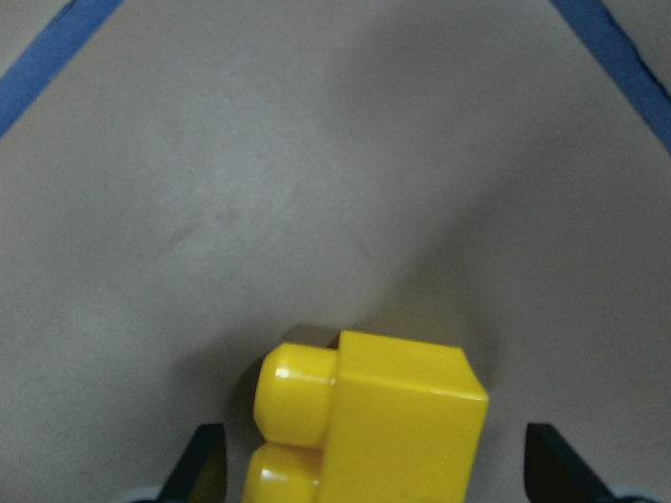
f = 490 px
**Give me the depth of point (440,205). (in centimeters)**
14cm

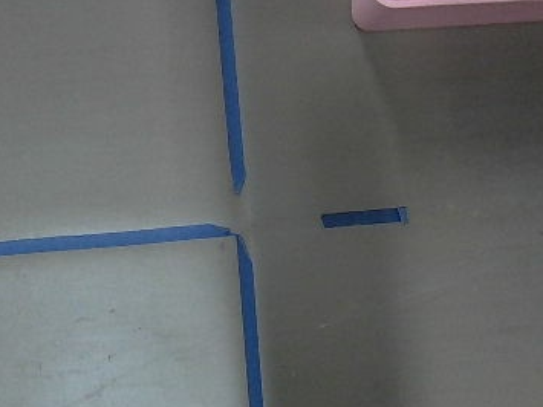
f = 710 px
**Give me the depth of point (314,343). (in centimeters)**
50cm

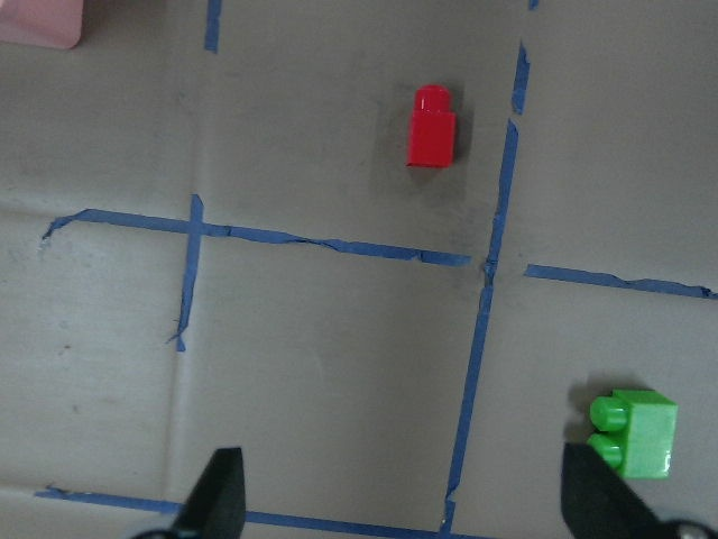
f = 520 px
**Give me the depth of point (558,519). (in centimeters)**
45cm

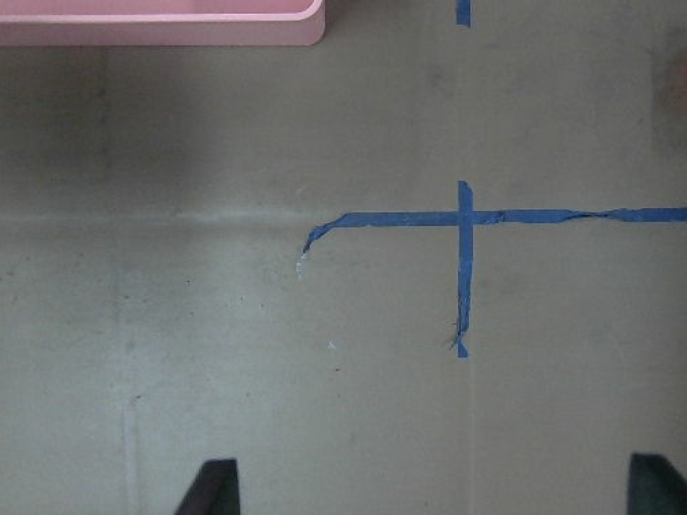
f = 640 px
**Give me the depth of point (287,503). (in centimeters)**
48cm

